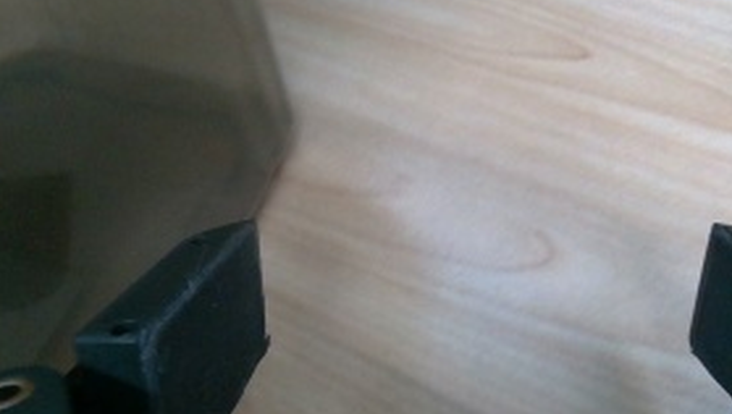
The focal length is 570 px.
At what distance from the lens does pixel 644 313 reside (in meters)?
0.118

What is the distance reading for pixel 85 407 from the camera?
6.7cm

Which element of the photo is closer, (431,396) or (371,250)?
(431,396)

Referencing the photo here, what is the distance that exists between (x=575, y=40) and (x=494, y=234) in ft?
0.227

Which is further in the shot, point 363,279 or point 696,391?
point 363,279

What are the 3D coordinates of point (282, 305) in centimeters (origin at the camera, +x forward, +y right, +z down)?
(13.8, -2.0, 2.4)

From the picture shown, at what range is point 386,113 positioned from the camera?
0.163 metres

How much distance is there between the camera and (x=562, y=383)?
0.374ft

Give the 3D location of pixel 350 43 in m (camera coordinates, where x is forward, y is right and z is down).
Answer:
(0.181, -0.004, -0.051)

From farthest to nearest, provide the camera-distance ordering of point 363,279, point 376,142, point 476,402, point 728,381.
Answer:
point 376,142, point 363,279, point 476,402, point 728,381

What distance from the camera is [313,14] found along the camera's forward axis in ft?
0.631

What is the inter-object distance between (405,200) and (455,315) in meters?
0.034

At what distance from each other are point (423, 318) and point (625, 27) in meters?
0.106

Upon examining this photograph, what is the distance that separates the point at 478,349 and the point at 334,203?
2.12 inches

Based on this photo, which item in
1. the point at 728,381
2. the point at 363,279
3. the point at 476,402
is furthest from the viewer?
the point at 363,279

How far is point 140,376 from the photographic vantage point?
0.066 meters

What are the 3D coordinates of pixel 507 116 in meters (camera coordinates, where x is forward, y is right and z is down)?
(0.154, 0.039, -0.025)

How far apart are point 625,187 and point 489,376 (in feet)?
0.190

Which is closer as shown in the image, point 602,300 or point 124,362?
point 124,362

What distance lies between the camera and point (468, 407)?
4.55 inches

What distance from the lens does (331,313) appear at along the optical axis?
0.134 metres

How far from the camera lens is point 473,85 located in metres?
0.162
